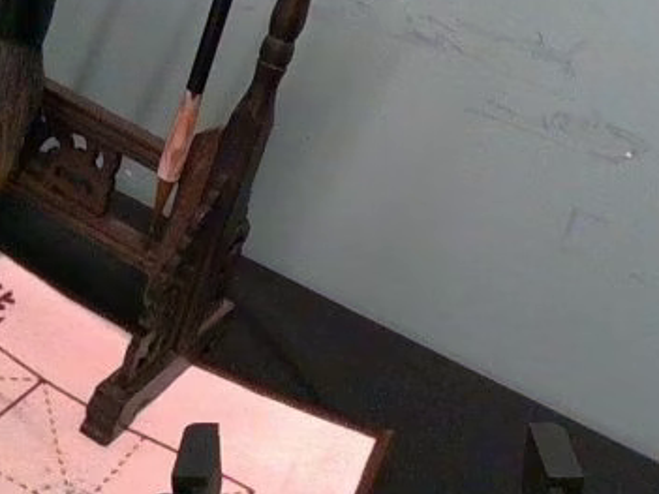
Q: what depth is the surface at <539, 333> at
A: 41.5 cm
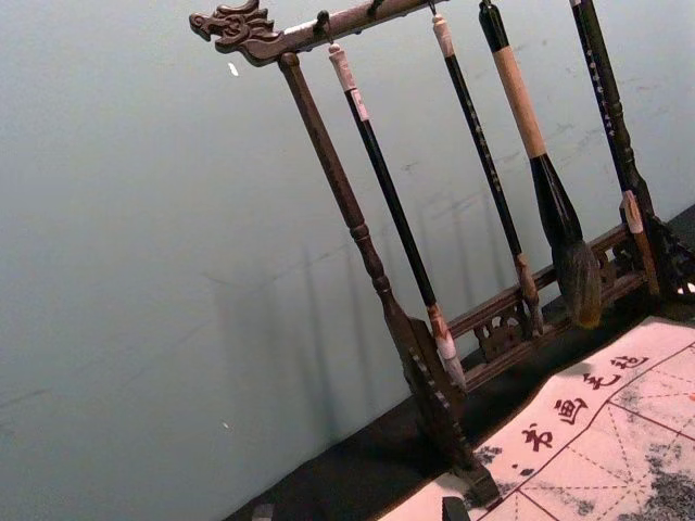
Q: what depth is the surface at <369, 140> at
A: 27.6 cm
